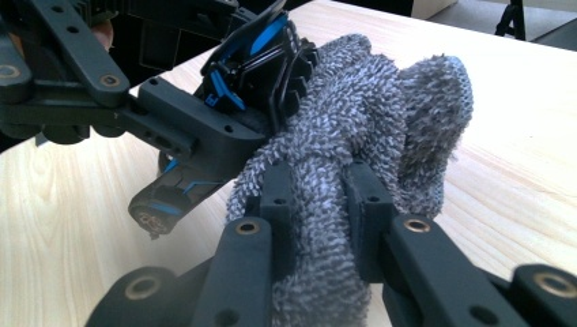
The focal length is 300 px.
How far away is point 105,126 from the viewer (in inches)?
3.61

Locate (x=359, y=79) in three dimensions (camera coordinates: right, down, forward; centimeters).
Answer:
(2.4, -2.8, 9.8)

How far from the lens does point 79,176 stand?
1.108 feet

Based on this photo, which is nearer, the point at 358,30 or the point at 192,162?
the point at 192,162

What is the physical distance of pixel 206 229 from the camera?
0.813 ft

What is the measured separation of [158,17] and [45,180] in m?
0.324

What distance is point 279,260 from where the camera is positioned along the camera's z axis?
2.97 inches

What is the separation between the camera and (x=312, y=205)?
8.3 centimetres

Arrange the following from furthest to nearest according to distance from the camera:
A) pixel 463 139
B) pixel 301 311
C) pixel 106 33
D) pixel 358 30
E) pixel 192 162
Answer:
pixel 358 30, pixel 463 139, pixel 106 33, pixel 192 162, pixel 301 311

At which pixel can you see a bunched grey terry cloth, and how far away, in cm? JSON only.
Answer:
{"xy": [354, 149], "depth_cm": 9.3}

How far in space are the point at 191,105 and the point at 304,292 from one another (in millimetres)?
63

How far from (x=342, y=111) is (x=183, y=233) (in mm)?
204

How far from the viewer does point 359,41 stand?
0.393ft

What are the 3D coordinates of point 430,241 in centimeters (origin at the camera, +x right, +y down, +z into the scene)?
(3.1, 1.7, 6.3)

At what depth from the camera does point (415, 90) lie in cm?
9.8

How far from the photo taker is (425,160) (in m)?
0.109

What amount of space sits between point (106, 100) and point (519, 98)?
0.331 m

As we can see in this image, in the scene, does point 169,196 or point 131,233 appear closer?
point 169,196
